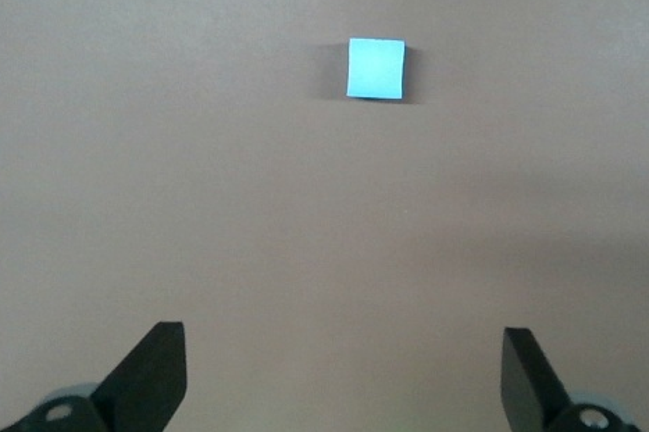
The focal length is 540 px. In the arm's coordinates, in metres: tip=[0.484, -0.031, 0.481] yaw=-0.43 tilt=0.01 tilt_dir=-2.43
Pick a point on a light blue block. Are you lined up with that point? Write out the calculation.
Light blue block: pixel (375, 59)
Going straight down, the gripper lands at: (371, 168)
Offset right in the picture ~ 0.007 m
Offset up in the picture ~ 0.124 m
Picture right, in the arm's axes = (cos(yaw), sin(yaw)) = (cos(-0.43), sin(-0.43)) = (0.909, -0.417)
Picture up, in the arm's axes = (-sin(yaw), cos(yaw)) = (0.417, 0.909)
Move = offset right * picture right + offset up * picture up = 0.007 * (0.909, -0.417) + 0.124 * (0.417, 0.909) = (0.058, 0.110) m
New position = tip + move = (0.484, -0.031) + (0.058, 0.110) = (0.542, 0.079) m
Distance to move = sqrt(0.058**2 + 0.110**2) = 0.124 m
Lined up (within 0.02 m)? 0.124 >= 0.02, so no
